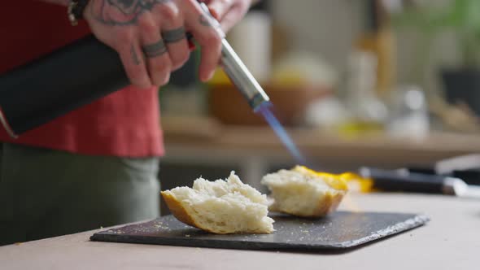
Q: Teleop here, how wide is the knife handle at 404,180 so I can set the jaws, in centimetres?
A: Approximately 2.4 centimetres.
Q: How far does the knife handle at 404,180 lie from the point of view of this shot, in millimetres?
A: It's 1399 millimetres away.
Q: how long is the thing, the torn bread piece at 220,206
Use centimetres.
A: About 9.5 centimetres.
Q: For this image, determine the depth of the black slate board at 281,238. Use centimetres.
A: Roughly 94.7 centimetres from the viewpoint.
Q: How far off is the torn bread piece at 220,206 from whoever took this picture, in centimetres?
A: Approximately 98.6 centimetres.
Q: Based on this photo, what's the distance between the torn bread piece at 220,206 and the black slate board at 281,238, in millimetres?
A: Around 66 millimetres, point to point.
